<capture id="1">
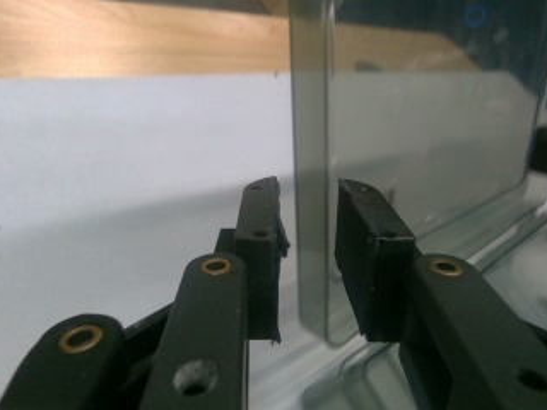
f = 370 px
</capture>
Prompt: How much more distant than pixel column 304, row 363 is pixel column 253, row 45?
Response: by 162 millimeters

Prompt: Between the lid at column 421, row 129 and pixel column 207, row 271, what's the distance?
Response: Looks like 132 millimeters.

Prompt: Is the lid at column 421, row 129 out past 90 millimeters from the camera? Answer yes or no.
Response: yes

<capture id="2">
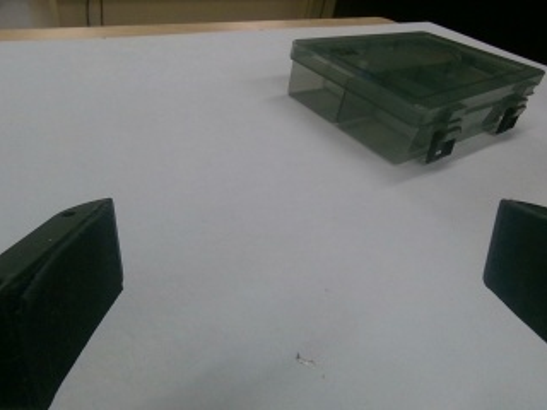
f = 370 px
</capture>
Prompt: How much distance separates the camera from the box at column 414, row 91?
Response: 275 millimeters.

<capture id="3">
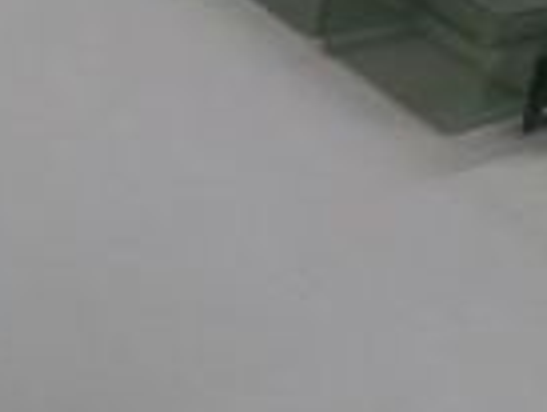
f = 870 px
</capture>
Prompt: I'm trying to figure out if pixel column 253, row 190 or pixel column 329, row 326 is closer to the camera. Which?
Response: Pretty sure it's pixel column 329, row 326.

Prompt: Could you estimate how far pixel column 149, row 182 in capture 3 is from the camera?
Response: Looks like 224 millimeters.

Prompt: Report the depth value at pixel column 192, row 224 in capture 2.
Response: Somewhere near 190 millimeters.

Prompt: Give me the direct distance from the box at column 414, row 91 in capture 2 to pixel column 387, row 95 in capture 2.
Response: That's roughly 35 millimeters.

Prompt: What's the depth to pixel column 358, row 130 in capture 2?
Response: 285 millimeters, roughly.

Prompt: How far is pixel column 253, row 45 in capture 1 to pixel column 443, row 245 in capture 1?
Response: Roughly 214 millimeters in a straight line.

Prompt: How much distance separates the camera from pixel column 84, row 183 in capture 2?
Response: Somewhere near 199 millimeters.

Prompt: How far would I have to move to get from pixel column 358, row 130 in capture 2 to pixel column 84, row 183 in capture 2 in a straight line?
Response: ~193 millimeters

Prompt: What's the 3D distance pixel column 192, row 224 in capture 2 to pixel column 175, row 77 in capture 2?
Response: It's about 186 millimeters.

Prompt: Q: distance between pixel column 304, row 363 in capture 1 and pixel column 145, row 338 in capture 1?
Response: Approximately 90 millimeters.

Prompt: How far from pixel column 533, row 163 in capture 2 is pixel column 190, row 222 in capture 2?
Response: About 292 millimeters.

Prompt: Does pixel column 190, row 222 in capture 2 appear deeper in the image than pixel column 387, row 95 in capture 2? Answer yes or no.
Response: no

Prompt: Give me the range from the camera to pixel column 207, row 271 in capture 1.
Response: I'd say 71 millimeters.

